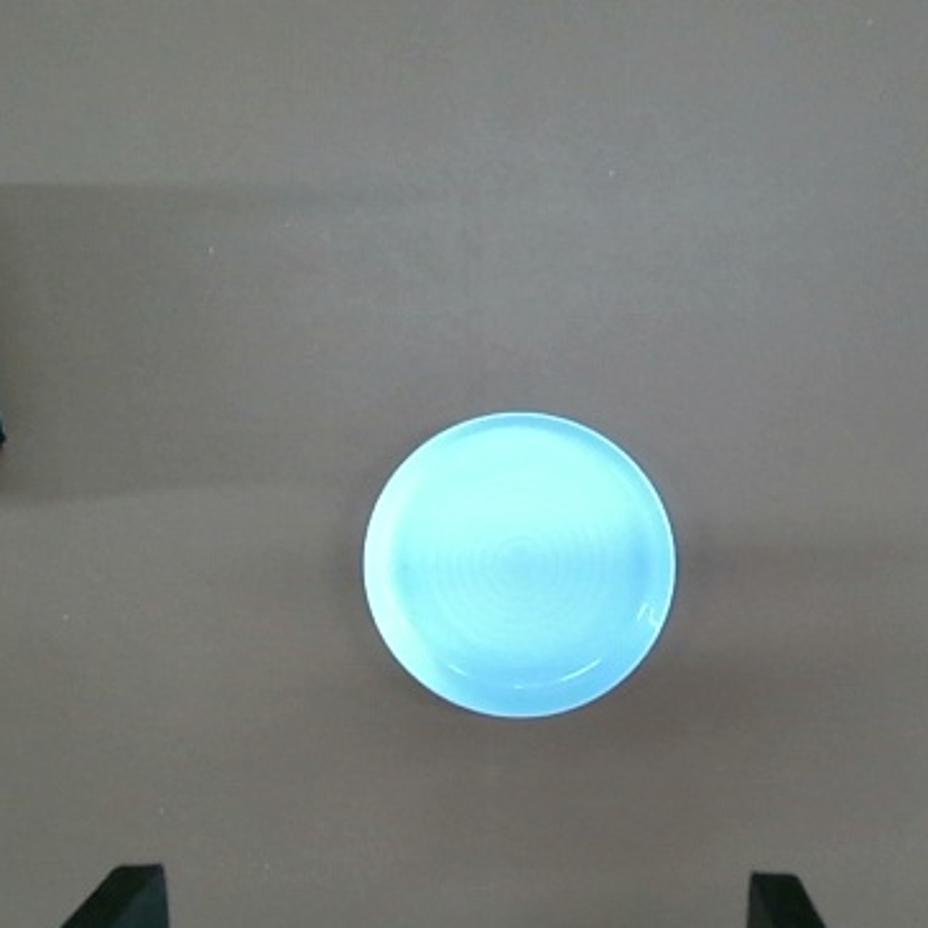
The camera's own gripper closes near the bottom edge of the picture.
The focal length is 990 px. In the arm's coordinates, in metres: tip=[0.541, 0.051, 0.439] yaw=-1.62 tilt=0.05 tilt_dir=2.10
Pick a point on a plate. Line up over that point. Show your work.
Plate: at (518, 544)
Going straight down, the gripper lands at: (536, 533)
Error right in the picture ≈ -0.011 m
Error up in the picture ≈ -0.007 m
Picture right, in the arm's axes = (cos(yaw), sin(yaw)) = (cos(-1.62), sin(-1.62)) = (-0.049, -0.999)
Picture up, in the arm's axes = (-sin(yaw), cos(yaw)) = (0.999, -0.049)
Move = error right * picture right + error up * picture up = -0.011 * (-0.049, -0.999) + (-0.007) * (0.999, -0.049) = (-0.006, 0.011) m
Target = tip + move = (0.541, 0.051) + (-0.006, 0.011) = (0.535, 0.062) m
Distance to move = sqrt((-0.006)^2 + 0.011^2) = 0.013 m
Lined up before moving (within 0.02 m)? 0.013 < 0.02, so yes
